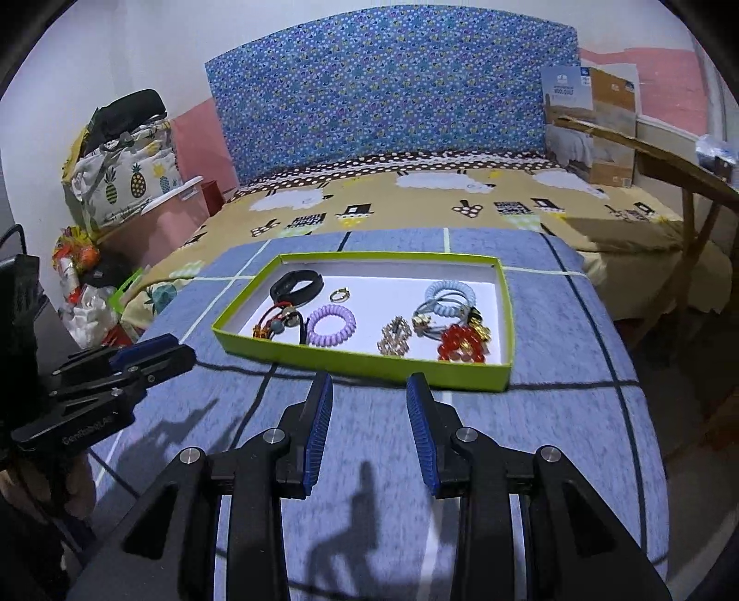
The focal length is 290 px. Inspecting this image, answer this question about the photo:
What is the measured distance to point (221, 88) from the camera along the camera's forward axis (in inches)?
40.29

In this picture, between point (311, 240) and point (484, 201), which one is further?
point (484, 201)

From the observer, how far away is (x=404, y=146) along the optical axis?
4.019 ft

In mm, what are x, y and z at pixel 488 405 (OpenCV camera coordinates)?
(90, 70, 190)

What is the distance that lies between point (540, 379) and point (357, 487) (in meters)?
0.162

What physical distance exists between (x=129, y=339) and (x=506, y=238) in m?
1.127

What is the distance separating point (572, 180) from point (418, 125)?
75.2 centimetres

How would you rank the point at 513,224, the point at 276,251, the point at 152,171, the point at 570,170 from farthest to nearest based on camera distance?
the point at 570,170 → the point at 152,171 → the point at 513,224 → the point at 276,251

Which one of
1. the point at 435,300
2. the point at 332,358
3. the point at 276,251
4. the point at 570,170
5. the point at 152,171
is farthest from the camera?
the point at 570,170

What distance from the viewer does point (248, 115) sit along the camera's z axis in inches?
44.92

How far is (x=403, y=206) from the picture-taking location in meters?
0.731

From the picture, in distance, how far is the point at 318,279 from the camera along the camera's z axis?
0.332 metres

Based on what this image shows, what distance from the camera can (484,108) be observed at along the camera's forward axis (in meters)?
1.028

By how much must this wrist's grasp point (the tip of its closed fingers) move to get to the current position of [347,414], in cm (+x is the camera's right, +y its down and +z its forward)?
(-1.6, 4.3, 7.6)

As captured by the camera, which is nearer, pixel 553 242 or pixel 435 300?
pixel 435 300

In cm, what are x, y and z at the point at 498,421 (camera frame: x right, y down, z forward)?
(9.4, 8.0, 17.8)

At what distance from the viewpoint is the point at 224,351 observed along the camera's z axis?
28.1 centimetres

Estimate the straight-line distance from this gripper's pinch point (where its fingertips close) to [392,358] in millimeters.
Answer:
74

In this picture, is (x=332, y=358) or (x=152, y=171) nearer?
(x=332, y=358)

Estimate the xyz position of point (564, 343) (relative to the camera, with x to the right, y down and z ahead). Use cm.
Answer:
(18.1, 3.1, 21.6)

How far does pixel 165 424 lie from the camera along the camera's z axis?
0.209m

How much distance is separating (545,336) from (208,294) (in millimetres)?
440

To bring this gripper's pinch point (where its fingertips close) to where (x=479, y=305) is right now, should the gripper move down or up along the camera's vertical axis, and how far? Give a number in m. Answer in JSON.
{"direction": "up", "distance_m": 0.042}

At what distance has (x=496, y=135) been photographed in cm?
110.7

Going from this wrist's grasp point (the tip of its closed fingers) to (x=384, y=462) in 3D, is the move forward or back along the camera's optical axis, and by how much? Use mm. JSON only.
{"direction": "forward", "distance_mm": 43}

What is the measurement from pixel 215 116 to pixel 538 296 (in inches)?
66.66

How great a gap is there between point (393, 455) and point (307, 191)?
3.400 ft
